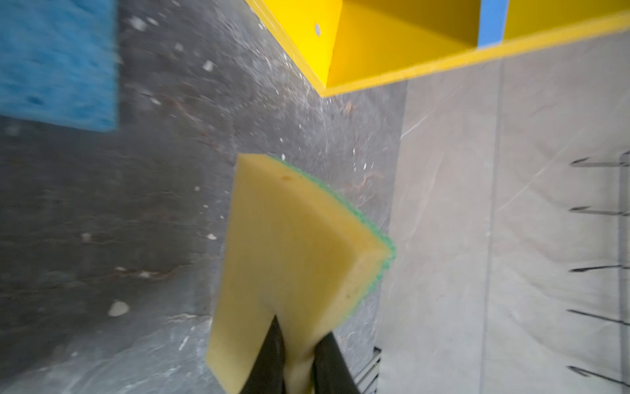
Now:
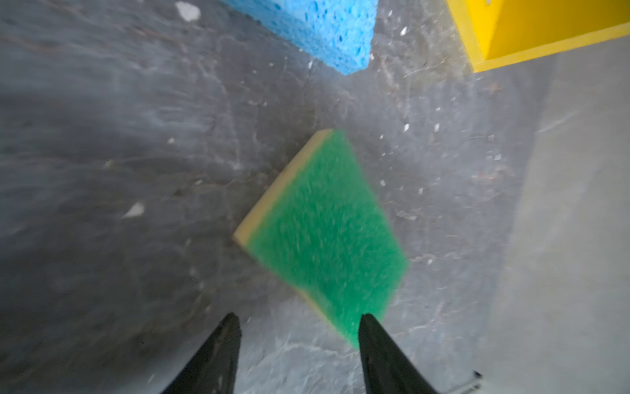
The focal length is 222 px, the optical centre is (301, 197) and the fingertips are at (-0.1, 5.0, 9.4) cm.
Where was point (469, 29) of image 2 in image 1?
[301, 58]
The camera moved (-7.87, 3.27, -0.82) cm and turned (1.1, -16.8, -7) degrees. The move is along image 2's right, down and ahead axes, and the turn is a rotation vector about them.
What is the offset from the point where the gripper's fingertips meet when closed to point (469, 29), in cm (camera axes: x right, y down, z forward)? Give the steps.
Same point in image 1: (301, 58)
Lens distortion: small
With the camera's turn undone = (301, 58) rotated by (-1.1, 16.8, 7) degrees = (385, 61)
Parallax in x = 385 - 469 = -84 px
Pixels from centre = 385 - 301 = 84 px
Depth = (focal length * move right - pixels from centre * move ahead) / parallax = (222 * (-7.87) - 84 * (-0.82)) / (-84) = (-1747.14 - (-68.88)) / (-84) = -1678.26 / (-84) = 20.0 cm
Right of the camera: about 15.3 cm
Down from the camera: about -14.3 cm
Offset = (right, down, depth) - fingertips = (15.3, -14.3, 20.0) - (-0.1, 5.0, 9.4) = (15.4, -19.3, 10.6) cm
Between the fingers? no
